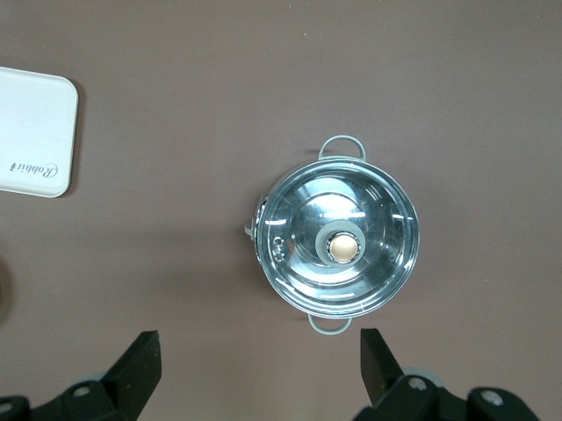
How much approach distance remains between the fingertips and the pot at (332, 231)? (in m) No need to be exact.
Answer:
0.31 m.
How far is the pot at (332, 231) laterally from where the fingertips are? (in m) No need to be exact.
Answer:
0.08 m right.
